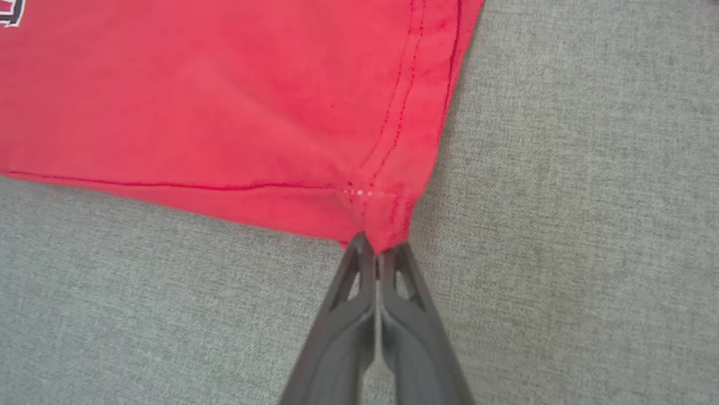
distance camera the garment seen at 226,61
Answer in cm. 16.5 cm.
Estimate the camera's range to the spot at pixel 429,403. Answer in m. 0.060 m.
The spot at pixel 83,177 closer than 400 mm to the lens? Yes.
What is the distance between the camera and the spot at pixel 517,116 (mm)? 136 mm.
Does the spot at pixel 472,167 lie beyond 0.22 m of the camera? No.
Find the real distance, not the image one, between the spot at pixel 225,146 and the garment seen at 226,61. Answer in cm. 3.7 cm.
